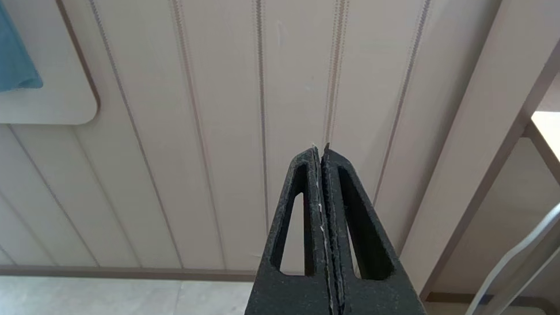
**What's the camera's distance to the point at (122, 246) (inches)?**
34.9

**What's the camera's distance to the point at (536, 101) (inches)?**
15.5

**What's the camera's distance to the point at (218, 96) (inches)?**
23.6

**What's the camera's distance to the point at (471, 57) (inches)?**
20.9

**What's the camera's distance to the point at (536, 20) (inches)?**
15.0

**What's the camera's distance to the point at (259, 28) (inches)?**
20.8

